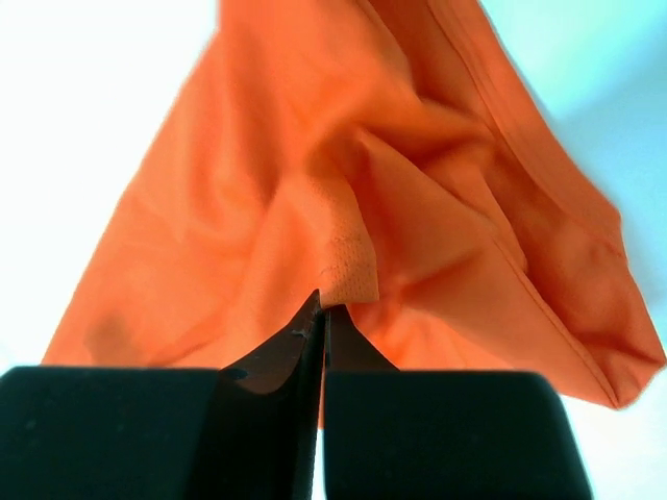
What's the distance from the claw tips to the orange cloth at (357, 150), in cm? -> 6.2 centimeters
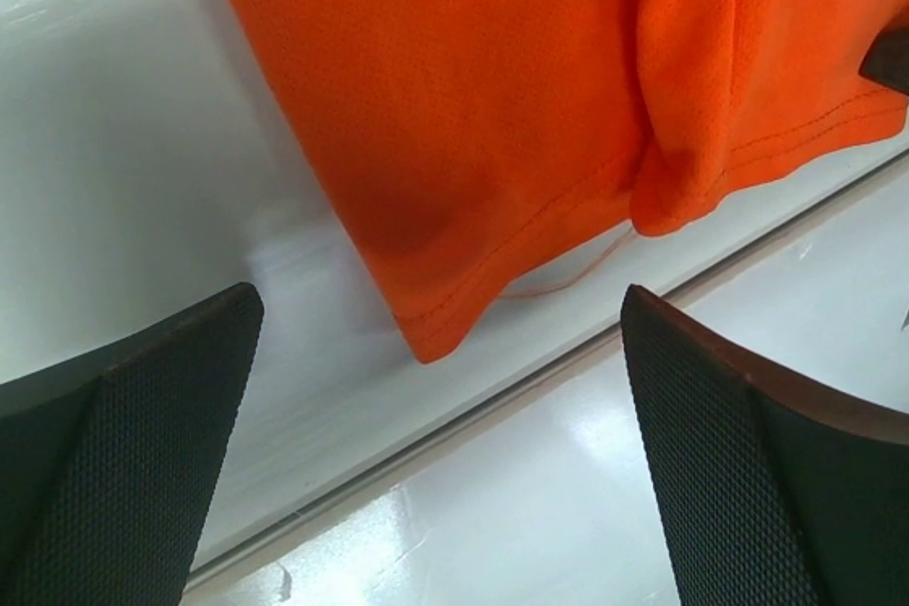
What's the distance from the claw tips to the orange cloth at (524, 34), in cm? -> 6.3 centimeters
